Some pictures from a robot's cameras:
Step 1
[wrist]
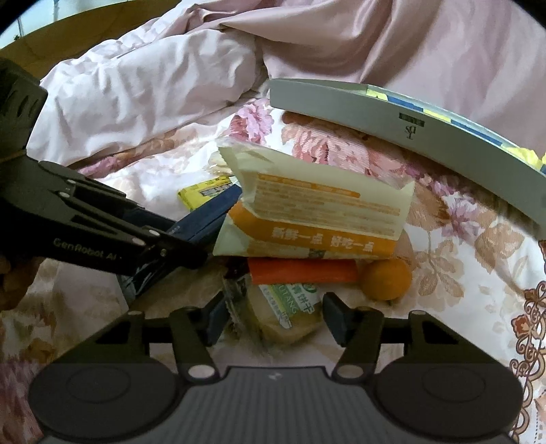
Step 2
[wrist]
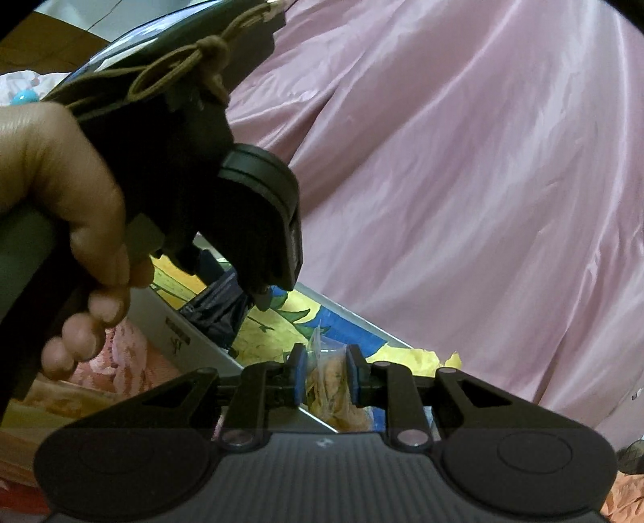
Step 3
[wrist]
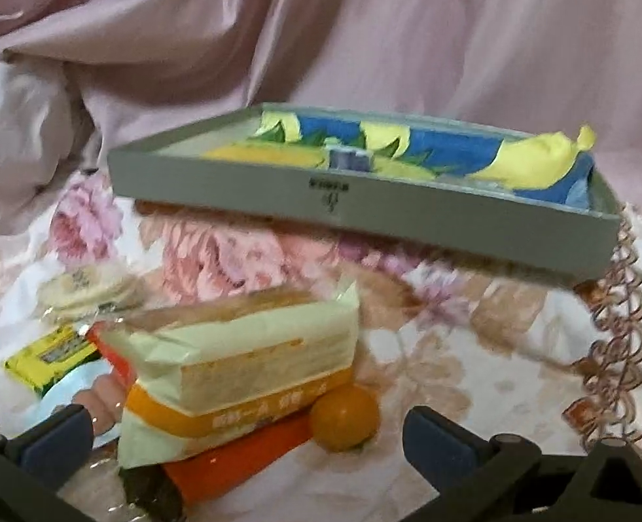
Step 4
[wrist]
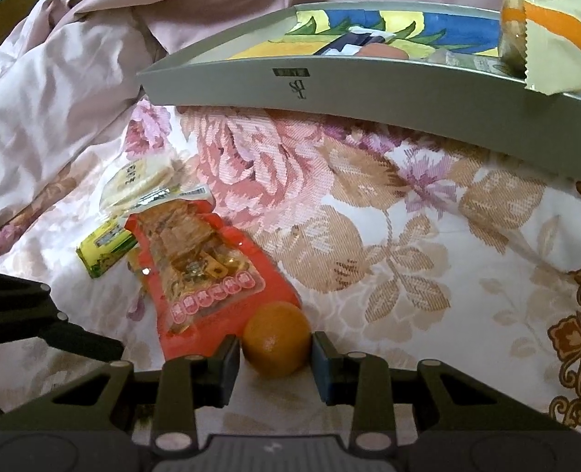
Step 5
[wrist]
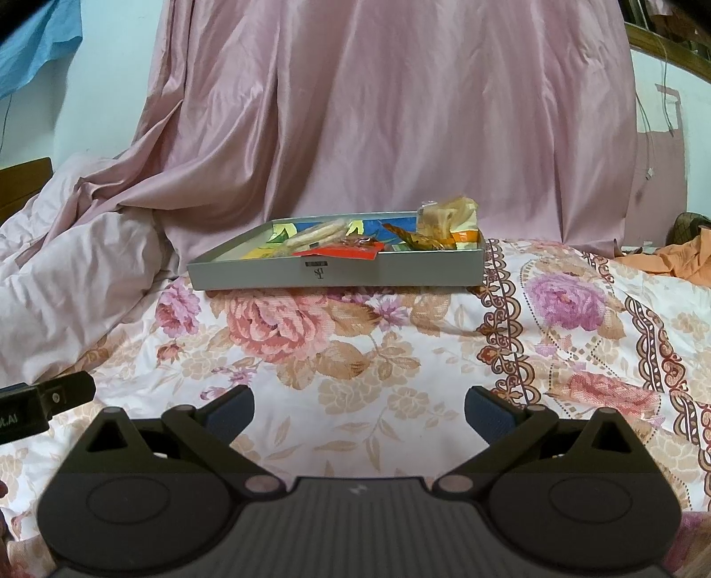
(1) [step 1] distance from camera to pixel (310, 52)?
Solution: Roughly 14.8 in
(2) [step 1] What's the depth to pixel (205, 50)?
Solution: Roughly 12.9 in
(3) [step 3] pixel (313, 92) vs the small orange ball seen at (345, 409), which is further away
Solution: Pixel (313, 92)
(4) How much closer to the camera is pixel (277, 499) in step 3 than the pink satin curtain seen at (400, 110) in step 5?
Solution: 12.7 in
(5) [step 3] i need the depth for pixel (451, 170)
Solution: Roughly 16.3 in
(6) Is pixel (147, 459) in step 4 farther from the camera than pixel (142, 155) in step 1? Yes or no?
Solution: No
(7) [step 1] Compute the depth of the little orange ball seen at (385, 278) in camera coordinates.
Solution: Roughly 6.2 in
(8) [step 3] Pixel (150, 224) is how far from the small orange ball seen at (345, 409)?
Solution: Roughly 8.9 in
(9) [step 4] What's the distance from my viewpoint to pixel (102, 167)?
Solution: Roughly 15.3 in
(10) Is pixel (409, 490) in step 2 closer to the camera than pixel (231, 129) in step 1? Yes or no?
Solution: Yes
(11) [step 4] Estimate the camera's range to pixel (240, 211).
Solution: Roughly 9.5 in
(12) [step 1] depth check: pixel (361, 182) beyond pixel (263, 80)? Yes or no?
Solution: No
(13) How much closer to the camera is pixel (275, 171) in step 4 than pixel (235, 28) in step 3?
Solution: 9.5 in
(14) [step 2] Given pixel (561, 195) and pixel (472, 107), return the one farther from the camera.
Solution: Pixel (472, 107)
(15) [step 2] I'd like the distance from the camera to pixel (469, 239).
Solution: Roughly 15.5 in
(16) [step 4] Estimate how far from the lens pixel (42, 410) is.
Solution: Roughly 2.0 in
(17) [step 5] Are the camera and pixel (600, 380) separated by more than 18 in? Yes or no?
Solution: No
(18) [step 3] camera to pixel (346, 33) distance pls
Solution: Roughly 22.3 in
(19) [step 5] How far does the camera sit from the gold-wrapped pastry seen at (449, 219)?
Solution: Roughly 13.5 in
